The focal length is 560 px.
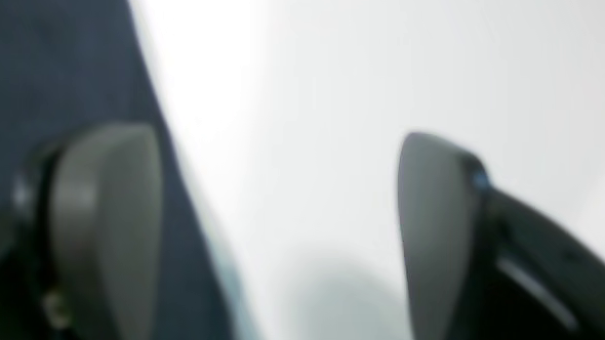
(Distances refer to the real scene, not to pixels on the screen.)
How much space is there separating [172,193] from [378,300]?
0.064 m

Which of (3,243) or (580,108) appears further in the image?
(580,108)

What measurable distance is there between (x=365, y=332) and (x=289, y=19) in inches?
3.59

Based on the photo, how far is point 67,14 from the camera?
0.164m

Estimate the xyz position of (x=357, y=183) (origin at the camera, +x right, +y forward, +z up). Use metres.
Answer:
(0.015, 0.158, -0.004)

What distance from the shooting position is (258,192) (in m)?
0.156

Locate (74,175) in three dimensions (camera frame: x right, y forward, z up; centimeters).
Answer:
(-3.3, 7.9, -0.1)

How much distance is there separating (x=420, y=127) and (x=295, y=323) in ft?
0.214

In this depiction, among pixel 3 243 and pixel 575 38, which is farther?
pixel 575 38

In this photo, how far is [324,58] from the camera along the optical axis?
0.165 meters

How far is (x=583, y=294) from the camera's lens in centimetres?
6.9

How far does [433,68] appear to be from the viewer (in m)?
0.167

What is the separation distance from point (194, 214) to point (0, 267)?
0.080 meters

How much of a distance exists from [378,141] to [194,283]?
0.065 metres

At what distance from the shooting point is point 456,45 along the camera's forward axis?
168 millimetres

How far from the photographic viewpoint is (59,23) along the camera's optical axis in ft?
0.536

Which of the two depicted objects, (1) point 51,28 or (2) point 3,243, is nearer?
(2) point 3,243

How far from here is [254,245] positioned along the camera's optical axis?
0.502ft

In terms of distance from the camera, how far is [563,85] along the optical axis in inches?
6.61

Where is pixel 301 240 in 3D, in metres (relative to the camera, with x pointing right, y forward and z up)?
(0.000, 0.154, -0.020)

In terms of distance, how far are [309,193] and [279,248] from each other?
0.69 inches
